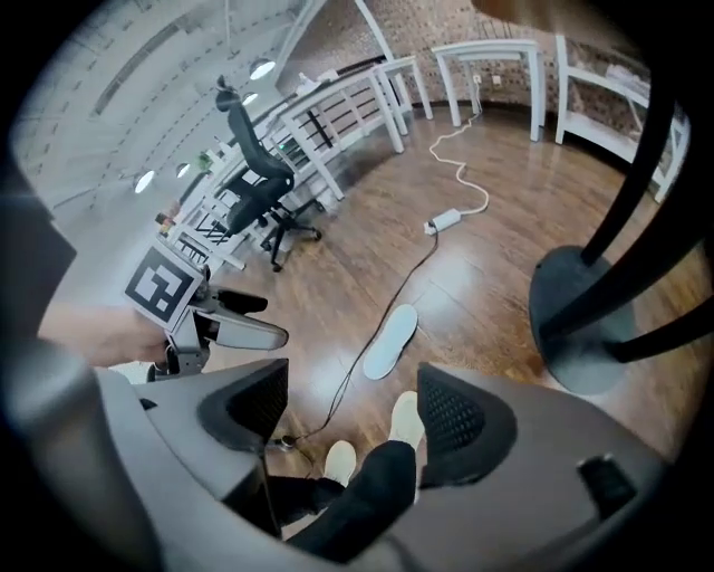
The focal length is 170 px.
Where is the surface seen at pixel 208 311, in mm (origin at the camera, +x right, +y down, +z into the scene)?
(-157, 33, 144)

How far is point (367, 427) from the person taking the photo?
574 millimetres

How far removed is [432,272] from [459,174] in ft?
2.616

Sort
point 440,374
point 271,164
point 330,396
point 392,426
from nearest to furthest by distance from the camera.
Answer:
point 440,374 < point 392,426 < point 330,396 < point 271,164

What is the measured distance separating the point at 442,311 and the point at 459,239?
15.05 inches

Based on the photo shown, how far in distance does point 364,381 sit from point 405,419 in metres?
0.235

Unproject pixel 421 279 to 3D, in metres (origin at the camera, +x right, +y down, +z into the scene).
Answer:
(0.315, -0.003, 0.771)

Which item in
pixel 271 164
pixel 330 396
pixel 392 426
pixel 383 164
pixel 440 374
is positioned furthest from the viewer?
pixel 383 164

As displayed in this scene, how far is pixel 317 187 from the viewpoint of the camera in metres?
1.946

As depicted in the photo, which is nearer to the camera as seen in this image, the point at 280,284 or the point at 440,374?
the point at 440,374

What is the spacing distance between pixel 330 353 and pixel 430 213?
967mm

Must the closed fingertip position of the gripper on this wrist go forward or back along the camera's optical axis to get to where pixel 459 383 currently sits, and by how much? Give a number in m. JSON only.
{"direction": "back", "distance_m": 0.049}

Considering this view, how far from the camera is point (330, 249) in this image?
119.6cm

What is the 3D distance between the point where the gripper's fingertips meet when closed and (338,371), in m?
0.752

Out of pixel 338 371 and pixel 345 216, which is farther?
pixel 345 216

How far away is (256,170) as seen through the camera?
1.023 meters

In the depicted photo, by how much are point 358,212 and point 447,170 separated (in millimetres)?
753

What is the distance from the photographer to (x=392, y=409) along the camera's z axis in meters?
0.577

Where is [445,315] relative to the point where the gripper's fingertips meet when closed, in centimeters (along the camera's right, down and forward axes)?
(38.6, 9.4, 54.1)

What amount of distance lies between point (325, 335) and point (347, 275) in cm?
37.3

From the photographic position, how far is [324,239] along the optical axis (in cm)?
129.4

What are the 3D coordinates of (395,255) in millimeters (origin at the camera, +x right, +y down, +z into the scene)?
(221, -140, 905)

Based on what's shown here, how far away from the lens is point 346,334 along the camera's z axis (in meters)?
0.825

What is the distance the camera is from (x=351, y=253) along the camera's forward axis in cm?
107.3

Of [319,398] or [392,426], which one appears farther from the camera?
[319,398]

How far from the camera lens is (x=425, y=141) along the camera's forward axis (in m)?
1.362

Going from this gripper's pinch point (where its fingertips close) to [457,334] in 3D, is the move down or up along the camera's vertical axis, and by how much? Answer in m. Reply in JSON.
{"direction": "down", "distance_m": 0.162}
